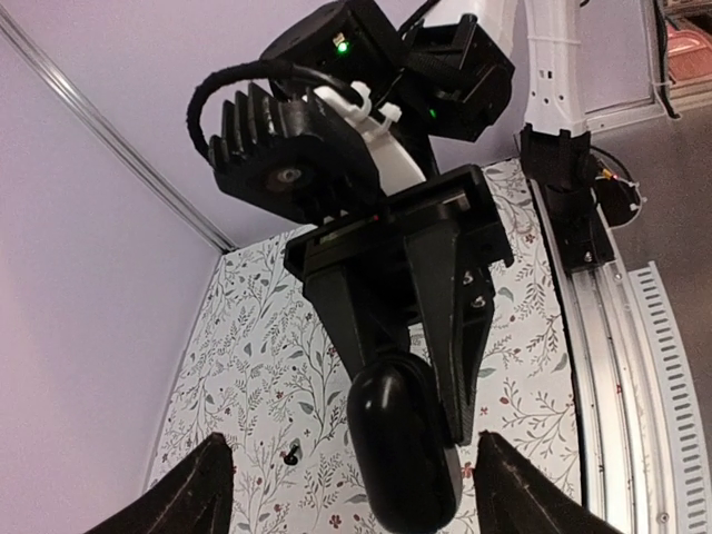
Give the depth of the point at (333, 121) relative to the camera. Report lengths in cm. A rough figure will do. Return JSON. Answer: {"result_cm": 11}
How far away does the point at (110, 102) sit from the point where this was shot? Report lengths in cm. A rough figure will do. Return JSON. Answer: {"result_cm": 64}
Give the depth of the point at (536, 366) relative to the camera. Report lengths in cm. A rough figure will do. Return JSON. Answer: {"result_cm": 38}
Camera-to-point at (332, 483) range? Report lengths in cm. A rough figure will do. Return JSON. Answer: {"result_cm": 42}
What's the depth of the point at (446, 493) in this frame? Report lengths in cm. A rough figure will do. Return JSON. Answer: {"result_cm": 11}
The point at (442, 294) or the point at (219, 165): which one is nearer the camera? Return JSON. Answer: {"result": "point at (219, 165)"}
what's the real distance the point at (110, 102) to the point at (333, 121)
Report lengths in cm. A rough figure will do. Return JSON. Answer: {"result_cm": 79}
